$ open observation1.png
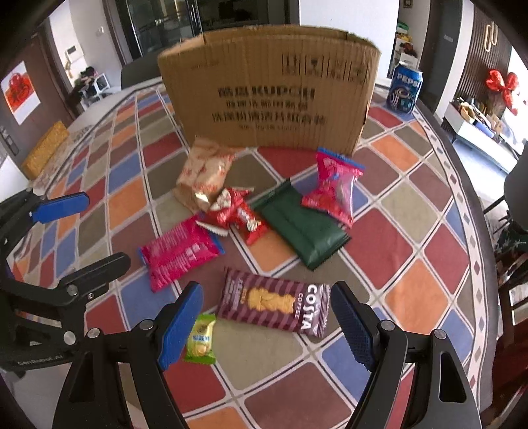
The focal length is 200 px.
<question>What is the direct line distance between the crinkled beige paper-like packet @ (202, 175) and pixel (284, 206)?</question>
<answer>3.4 inches</answer>
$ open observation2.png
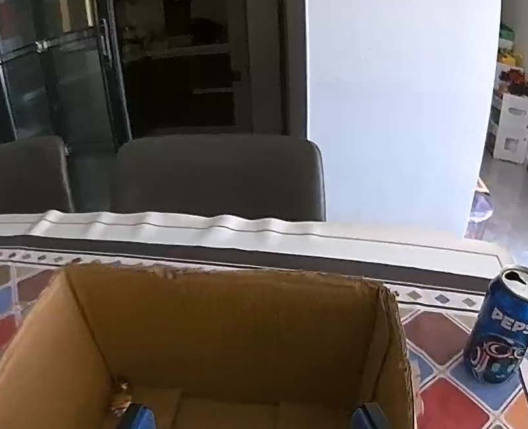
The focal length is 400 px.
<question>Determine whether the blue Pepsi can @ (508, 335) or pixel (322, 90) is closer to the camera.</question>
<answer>the blue Pepsi can @ (508, 335)</answer>
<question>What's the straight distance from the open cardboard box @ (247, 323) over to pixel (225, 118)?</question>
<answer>125.5 inches</answer>
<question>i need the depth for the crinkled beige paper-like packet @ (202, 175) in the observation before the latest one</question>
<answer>7.4 inches</answer>
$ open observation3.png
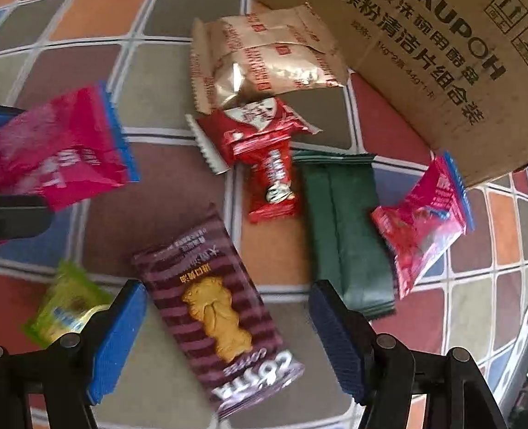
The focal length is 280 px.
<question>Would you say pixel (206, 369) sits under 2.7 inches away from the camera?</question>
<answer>no</answer>
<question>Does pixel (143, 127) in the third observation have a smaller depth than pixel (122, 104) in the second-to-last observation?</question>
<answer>yes</answer>
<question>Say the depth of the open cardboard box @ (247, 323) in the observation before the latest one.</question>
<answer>10.6 inches</answer>
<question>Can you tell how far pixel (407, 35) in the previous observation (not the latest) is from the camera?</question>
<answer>43.3 inches</answer>
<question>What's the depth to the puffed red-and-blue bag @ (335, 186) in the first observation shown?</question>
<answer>7.3 inches</answer>
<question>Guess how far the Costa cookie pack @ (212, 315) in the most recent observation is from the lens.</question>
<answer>4.4 inches</answer>
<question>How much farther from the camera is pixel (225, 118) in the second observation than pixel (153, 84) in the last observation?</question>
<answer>125.0 inches</answer>
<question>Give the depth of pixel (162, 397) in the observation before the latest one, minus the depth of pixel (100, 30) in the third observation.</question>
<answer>6.9 inches</answer>
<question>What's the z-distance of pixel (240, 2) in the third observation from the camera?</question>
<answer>7.1 inches</answer>
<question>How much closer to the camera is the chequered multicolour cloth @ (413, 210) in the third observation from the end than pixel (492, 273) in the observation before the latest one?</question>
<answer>11.8 inches</answer>
